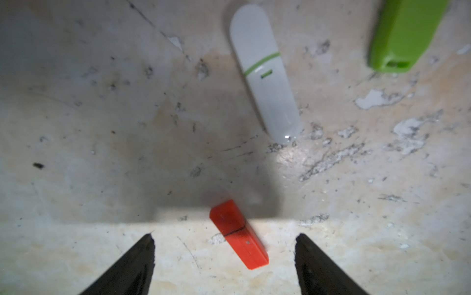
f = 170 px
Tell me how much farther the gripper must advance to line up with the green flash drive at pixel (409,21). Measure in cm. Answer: 1.6
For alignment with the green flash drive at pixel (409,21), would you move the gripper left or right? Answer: right
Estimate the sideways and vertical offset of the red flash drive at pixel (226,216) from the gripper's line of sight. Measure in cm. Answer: left: 0.2, then up: 0.6
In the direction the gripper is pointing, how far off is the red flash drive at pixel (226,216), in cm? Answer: 1.1
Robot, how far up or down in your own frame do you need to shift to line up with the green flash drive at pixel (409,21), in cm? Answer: up: 10.0
